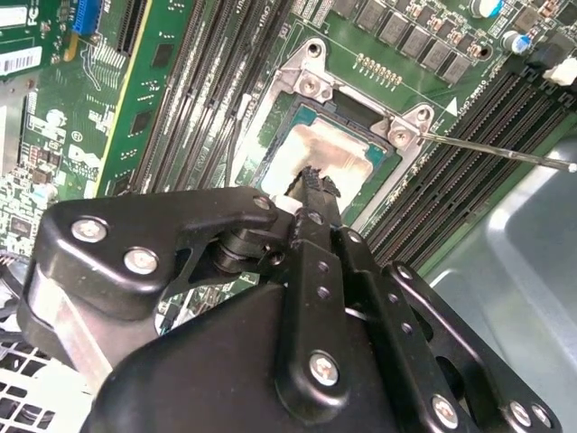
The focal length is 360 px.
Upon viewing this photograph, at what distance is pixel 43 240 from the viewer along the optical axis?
0.064m

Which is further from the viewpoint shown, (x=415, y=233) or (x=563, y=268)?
(x=415, y=233)

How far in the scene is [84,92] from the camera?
0.528 feet

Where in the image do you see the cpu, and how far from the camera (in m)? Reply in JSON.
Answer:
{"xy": [330, 154], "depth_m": 0.165}

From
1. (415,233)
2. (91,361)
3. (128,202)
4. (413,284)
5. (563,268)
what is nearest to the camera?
(91,361)

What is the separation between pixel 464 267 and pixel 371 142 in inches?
3.37

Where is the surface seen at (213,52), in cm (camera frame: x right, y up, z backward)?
(-3.1, 6.8, -14.8)

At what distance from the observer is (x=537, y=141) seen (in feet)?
0.526

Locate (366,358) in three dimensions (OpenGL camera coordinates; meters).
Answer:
(0.017, -0.031, -0.079)

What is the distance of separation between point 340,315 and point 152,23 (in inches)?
4.34

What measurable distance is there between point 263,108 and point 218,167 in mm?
37

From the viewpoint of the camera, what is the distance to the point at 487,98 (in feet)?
0.492

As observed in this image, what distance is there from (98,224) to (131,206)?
0.011 meters

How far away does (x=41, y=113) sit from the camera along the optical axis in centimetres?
16.7

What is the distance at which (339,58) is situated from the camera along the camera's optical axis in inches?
5.83

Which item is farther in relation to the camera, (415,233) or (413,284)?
(415,233)

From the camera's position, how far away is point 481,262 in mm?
179

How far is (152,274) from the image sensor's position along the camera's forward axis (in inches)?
2.65
